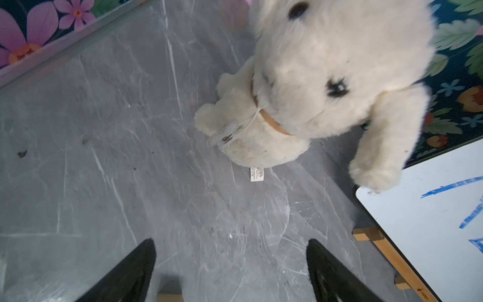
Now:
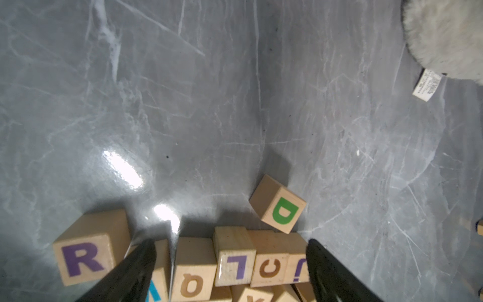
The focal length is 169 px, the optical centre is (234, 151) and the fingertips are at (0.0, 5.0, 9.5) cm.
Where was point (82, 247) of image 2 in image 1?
out of view
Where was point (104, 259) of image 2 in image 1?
out of view
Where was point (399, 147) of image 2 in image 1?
[260, 216]
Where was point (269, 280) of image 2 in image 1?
out of view
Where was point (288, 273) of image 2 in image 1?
out of view
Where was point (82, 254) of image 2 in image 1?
out of view
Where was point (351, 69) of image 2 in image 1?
[199, 189]
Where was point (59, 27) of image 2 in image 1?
out of view
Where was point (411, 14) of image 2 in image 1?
[221, 148]
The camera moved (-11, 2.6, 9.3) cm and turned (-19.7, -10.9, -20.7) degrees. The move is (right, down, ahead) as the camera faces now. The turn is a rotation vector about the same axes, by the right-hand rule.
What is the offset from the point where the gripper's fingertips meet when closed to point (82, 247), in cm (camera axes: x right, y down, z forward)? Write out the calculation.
Match in image 1: out of view, so can't triangulate
Estimated depth ≈ 10.3 cm
Right of the camera ≈ -9.3 cm
Down from the camera ≈ 5.5 cm
From the fingertips = (right, down, depth) - fingertips = (-9.3, 5.5, 10.3) - (0.0, 5.0, 9.5) = (-9.3, 0.5, 0.8) cm
Is that point where the fingertips would close? no
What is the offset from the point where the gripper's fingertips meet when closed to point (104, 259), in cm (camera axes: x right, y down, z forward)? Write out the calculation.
Match in image 1: out of view, so can't triangulate
Estimated depth ≈ 10.7 cm
Right of the camera ≈ -8.2 cm
Down from the camera ≈ 6.4 cm
From the fingertips = (right, down, depth) - fingertips = (-8.2, 6.4, 10.7) - (0.0, 5.0, 9.5) = (-8.2, 1.4, 1.2) cm
Is that point where the fingertips would close? no
